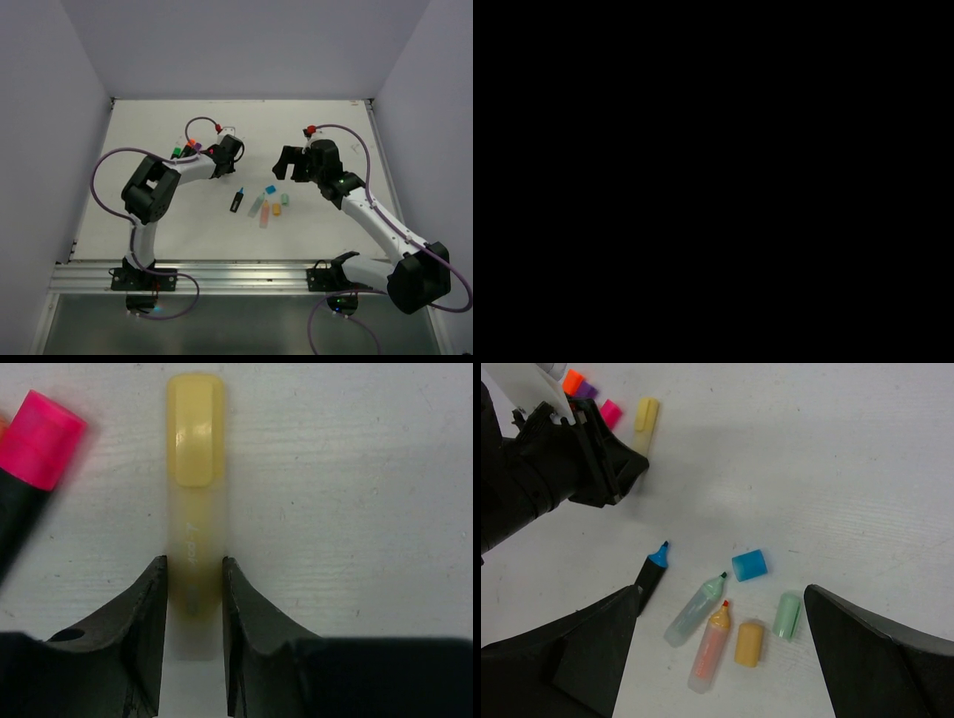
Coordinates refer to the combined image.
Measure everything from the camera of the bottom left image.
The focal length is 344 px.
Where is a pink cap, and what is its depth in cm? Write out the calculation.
Pixel: (40, 451)
Opposite edges: (18, 479), (61, 406)
Apparent span = sqrt((61 - 18)^2 + (479 - 406)^2) = 85 px
Actual span ≈ 3.3 cm
Depth = focal length * actual span / apparent span = 344 * 3.3 / 85 = 13.4 cm
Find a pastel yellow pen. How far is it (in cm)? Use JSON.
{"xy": [194, 517], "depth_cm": 14.1}
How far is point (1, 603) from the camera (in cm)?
15.4
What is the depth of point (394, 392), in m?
0.145
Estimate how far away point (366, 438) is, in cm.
14.7
